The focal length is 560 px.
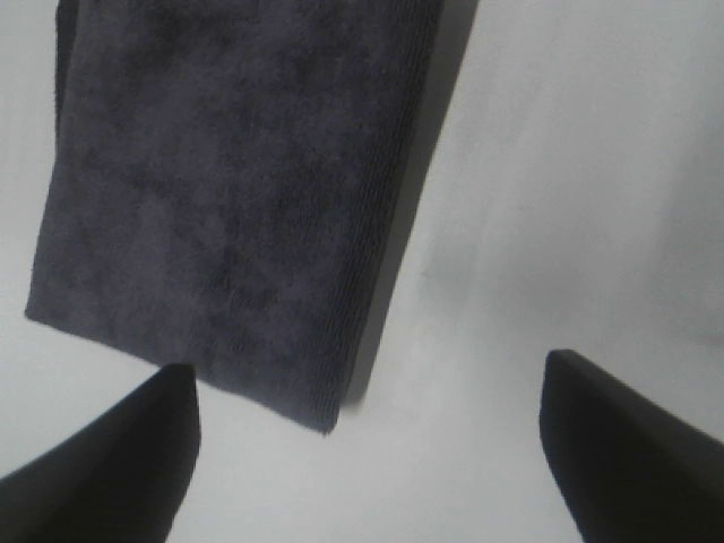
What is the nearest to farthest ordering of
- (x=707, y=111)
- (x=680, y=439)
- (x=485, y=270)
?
(x=680, y=439) < (x=707, y=111) < (x=485, y=270)

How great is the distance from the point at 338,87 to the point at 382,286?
0.236 feet

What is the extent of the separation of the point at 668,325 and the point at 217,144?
0.526 feet

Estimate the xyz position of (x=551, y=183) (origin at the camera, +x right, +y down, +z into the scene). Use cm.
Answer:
(6.1, -2.2, 18.2)

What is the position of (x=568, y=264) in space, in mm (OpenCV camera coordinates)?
(66, 4, 182)

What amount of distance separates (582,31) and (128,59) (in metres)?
0.160

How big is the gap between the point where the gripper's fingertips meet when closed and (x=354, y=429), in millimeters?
104

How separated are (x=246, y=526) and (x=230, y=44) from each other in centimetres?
19.5

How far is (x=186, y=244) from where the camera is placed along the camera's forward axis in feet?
0.708

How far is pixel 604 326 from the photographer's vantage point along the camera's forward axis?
0.179 metres

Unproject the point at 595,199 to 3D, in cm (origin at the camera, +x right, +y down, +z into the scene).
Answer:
(7.3, -1.6, 17.7)

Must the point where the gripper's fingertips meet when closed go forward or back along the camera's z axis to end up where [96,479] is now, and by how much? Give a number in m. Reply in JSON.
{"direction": "back", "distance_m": 0.043}

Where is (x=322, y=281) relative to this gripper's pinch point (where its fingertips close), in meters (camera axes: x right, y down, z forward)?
(-0.014, -0.021, 0.073)

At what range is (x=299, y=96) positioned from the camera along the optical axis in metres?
0.191

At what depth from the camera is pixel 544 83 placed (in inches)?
7.10

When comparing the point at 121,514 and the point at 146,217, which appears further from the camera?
the point at 146,217

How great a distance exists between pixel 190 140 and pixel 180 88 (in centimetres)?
1.9

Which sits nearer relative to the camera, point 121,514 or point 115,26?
point 121,514

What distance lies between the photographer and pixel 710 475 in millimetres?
73

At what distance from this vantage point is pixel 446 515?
0.206 meters

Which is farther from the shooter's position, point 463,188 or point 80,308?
point 80,308

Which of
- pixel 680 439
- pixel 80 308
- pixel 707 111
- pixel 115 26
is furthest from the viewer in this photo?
pixel 80 308

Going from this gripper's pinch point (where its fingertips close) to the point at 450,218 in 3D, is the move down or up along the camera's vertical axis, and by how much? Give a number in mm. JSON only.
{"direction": "up", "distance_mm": 43}

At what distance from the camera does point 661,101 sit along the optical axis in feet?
0.552

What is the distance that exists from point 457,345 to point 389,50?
10.1 cm

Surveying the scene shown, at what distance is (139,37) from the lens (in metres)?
0.211

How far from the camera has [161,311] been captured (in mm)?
224
